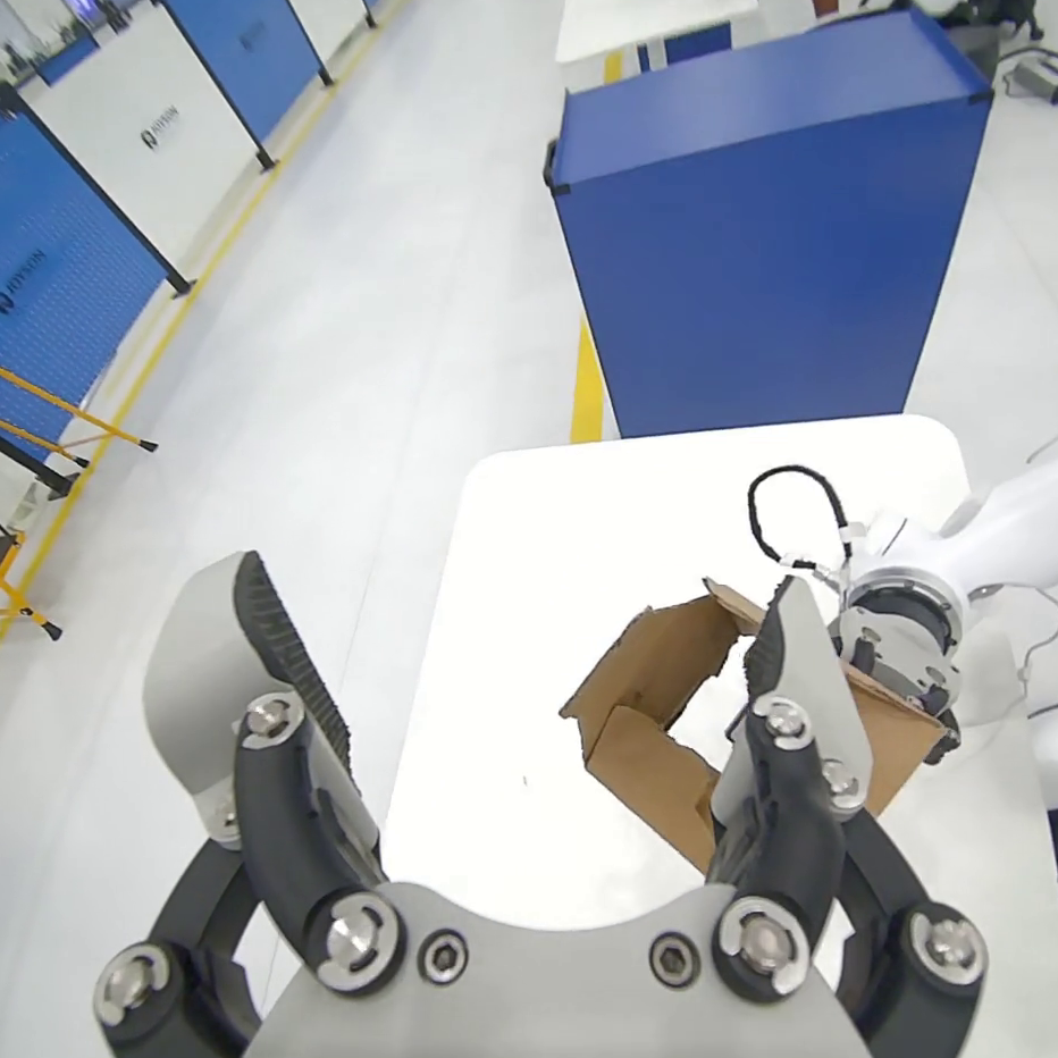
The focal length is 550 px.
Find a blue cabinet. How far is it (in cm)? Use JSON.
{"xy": [758, 251], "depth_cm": 88.1}
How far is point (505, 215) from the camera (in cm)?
239.4
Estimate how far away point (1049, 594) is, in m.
1.079
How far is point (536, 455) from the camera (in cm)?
74.1
